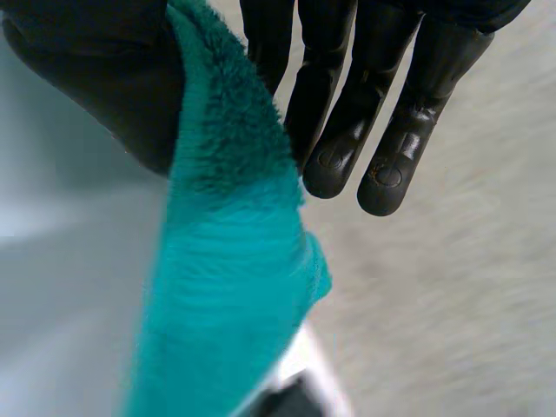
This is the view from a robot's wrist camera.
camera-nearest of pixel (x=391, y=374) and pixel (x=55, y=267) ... Pixel (x=55, y=267).
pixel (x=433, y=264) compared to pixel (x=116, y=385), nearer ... Pixel (x=116, y=385).
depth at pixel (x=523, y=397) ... 21.7in.
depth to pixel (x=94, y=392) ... 10.0in.
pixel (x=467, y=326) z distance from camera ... 22.1in.
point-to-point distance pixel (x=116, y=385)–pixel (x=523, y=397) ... 24.5in.
